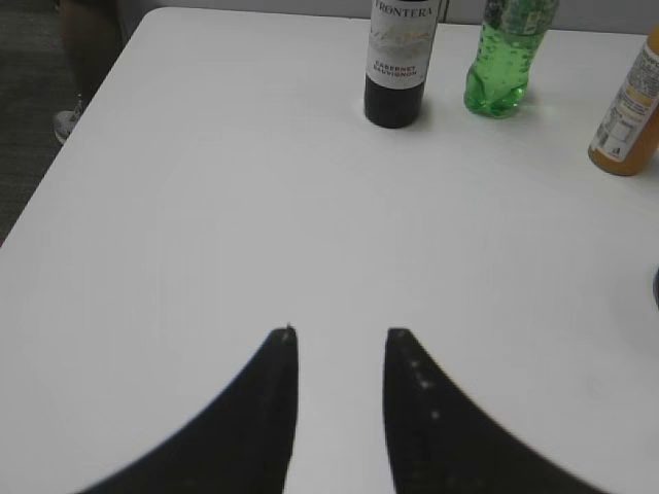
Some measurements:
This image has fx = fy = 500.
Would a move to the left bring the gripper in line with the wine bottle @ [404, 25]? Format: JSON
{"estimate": false}

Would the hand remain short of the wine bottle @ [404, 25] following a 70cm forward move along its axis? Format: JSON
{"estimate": false}

